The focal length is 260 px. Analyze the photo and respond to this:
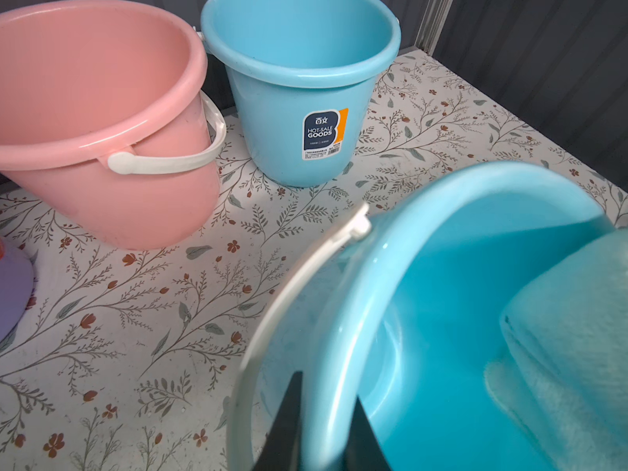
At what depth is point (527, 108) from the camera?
1.832 ft

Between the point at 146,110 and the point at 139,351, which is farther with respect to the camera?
the point at 139,351

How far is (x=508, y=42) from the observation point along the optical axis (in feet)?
1.77

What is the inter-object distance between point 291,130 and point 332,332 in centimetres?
26.7

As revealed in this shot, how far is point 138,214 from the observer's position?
0.26 m

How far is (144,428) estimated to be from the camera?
0.25 m

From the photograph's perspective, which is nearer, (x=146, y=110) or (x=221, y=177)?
(x=146, y=110)

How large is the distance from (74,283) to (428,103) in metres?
0.64

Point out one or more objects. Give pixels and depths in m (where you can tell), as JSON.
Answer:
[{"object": "white handle", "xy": [309, 269]}, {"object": "cloth", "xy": [615, 326], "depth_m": 0.091}]

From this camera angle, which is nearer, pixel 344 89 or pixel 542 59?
pixel 344 89

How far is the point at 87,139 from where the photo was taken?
0.594 ft

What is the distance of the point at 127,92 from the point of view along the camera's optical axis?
0.32 metres

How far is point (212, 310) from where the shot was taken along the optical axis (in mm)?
310

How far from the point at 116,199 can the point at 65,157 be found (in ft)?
0.20

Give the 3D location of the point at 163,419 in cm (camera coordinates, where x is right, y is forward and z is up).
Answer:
(-14.5, 25.7, -16.6)

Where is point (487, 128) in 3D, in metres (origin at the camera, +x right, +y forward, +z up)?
(0.335, 0.503, 0.193)

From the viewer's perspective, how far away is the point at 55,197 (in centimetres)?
22.0

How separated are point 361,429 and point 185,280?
30.8 centimetres
